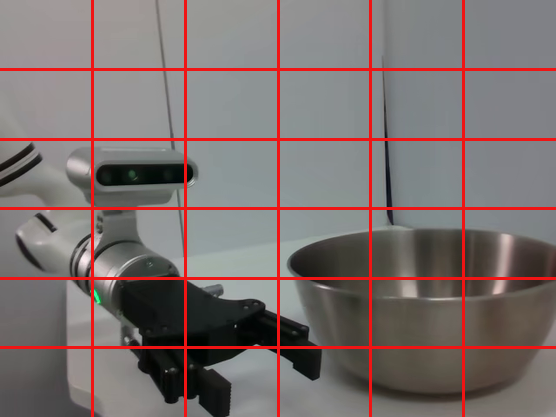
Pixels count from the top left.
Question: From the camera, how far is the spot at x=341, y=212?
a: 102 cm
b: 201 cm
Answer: a: 102 cm

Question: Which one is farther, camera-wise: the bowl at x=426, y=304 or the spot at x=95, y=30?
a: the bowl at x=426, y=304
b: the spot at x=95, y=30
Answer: b: the spot at x=95, y=30

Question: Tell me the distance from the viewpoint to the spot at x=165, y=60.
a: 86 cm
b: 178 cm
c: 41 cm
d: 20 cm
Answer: a: 86 cm

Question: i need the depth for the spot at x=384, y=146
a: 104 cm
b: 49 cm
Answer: a: 104 cm

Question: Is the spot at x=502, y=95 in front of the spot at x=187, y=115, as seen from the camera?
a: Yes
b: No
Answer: a: Yes

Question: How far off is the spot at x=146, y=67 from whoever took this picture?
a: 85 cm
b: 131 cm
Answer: a: 85 cm

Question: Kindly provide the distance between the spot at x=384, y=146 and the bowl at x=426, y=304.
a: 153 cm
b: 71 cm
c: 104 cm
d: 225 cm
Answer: b: 71 cm

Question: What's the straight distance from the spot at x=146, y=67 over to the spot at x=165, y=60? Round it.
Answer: 3 cm

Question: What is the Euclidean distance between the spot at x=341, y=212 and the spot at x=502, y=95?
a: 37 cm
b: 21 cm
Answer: a: 37 cm

